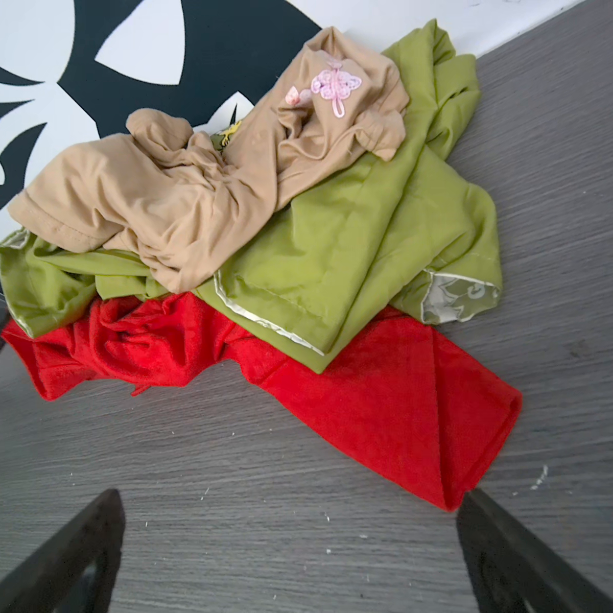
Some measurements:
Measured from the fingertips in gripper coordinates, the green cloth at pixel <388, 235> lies 2.3 inches to the right, 1.2 inches up and 5.6 inches forward.
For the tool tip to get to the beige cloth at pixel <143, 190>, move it 4.4 inches to the left, 1.8 inches up and 8.2 inches forward.
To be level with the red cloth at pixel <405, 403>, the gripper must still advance 3.3 inches.
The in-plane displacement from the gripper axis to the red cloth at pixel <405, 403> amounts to 2.4 inches to the right and 1.6 inches down.
